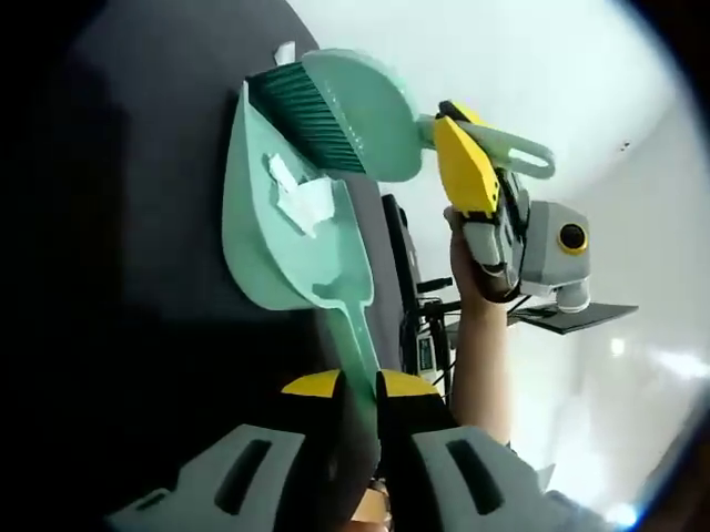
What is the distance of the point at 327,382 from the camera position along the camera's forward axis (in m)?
0.093

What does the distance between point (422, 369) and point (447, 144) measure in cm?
42.0

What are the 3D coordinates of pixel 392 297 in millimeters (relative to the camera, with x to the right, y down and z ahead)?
(61, 58, 436)

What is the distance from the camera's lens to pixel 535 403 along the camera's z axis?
162.2cm

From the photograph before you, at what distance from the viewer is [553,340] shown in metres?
1.645

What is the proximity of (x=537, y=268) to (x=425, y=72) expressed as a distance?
0.691 m

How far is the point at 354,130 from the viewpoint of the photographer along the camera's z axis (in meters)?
0.122

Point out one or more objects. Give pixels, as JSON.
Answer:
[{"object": "dark table", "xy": [155, 166]}, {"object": "dustpan", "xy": [277, 222]}]

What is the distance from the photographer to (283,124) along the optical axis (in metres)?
0.139

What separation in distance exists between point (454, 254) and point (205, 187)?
0.219 meters

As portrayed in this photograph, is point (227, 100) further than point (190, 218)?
Yes

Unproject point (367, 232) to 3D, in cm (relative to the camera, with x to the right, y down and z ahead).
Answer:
(1.2, -5.2, 35.5)

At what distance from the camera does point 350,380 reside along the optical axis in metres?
0.114

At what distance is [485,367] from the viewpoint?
214mm

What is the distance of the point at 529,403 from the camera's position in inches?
65.03

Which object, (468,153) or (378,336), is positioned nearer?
(468,153)

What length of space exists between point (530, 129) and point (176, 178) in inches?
42.46
